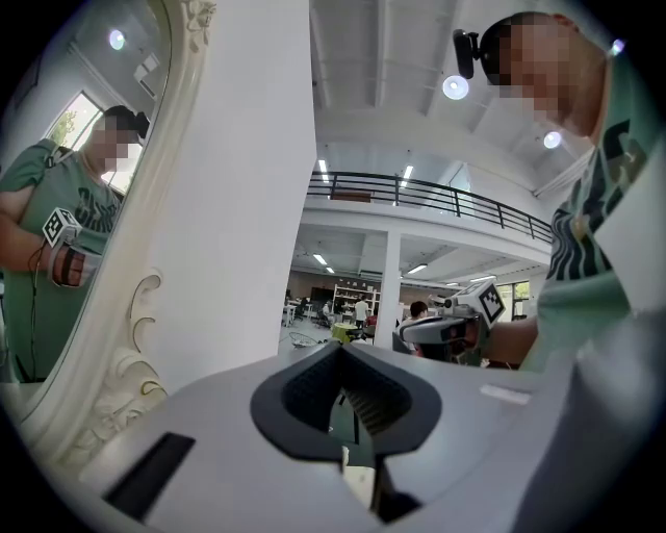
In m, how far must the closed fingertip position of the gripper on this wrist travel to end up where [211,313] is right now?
0.349

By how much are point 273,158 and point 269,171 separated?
0.051 metres

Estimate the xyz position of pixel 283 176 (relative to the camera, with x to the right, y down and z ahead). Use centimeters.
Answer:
(-19.9, -34.5, 54.8)

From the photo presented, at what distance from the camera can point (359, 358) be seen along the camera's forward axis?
0.270 feet

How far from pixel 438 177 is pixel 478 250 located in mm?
2963

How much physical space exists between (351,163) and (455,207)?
11.101ft

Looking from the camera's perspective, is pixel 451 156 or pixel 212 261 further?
pixel 451 156

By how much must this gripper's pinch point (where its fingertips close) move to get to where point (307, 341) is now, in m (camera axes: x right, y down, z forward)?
(-0.557, 1.502, 2.844)

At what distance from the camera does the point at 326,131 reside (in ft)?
11.766

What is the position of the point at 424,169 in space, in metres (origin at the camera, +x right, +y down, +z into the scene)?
(2.757, -2.966, 4.036)

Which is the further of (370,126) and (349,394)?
(370,126)

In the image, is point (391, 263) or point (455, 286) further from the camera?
point (455, 286)

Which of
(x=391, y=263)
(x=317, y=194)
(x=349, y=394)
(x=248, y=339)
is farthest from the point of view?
(x=317, y=194)

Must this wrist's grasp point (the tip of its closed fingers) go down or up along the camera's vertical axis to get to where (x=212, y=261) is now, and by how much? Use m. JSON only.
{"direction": "up", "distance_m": 0.060}

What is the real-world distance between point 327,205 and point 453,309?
111.42 inches

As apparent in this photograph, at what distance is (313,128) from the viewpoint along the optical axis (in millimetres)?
766

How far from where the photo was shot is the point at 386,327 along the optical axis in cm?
235.4

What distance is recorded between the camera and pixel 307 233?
3619mm

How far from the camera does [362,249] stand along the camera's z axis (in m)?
3.924

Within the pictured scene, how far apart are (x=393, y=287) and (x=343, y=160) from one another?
14.065ft

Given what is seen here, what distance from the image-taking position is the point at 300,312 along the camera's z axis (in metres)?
6.376

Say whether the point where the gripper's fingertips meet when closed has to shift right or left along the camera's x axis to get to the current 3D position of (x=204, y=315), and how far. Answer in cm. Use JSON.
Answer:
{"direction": "left", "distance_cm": 29.1}

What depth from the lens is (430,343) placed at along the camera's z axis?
204 millimetres

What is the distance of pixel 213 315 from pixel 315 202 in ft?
9.340

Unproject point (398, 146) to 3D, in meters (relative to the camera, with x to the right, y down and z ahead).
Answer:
(1.705, -3.208, 3.480)

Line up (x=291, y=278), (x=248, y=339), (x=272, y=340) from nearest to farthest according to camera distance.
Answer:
(x=248, y=339), (x=272, y=340), (x=291, y=278)

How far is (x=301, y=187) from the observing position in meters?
0.768
